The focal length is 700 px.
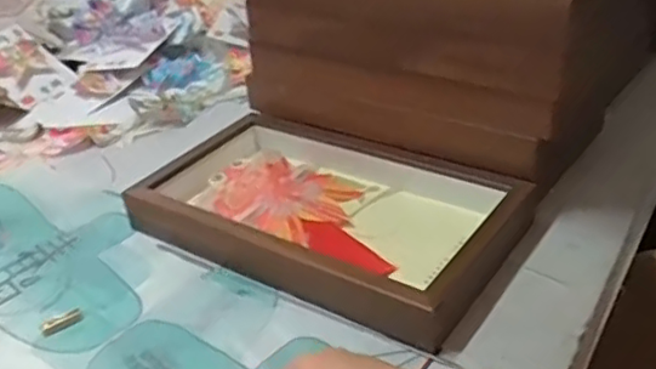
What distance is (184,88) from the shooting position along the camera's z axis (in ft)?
3.339

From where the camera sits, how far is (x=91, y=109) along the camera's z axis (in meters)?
0.991

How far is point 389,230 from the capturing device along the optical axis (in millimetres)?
676

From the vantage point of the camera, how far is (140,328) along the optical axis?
59.4 centimetres

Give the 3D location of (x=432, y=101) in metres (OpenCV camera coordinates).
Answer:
(0.101, -0.080, 0.678)

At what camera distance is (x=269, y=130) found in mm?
819

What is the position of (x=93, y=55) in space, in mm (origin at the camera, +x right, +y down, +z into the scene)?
(-366, -202, 1096)

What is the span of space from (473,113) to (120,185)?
40.0cm

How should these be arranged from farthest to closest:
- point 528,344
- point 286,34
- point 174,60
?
point 174,60 > point 286,34 > point 528,344

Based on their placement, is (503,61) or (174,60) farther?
(174,60)

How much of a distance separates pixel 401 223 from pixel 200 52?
22.60 inches

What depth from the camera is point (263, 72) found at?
79.2cm

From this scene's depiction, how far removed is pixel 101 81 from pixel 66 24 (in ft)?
0.823

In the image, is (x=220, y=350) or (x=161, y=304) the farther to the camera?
(x=161, y=304)

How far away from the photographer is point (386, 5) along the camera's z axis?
660mm

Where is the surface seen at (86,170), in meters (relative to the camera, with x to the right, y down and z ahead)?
(-0.287, -0.017, 0.832)

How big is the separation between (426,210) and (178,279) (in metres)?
0.250

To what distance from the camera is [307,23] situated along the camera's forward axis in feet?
2.392

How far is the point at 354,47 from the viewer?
27.92 inches

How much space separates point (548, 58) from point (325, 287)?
0.867ft

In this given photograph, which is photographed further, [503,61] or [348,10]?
[348,10]

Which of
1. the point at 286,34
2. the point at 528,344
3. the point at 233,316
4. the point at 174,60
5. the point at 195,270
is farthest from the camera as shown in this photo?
the point at 174,60

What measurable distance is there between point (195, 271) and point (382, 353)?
20.4 cm
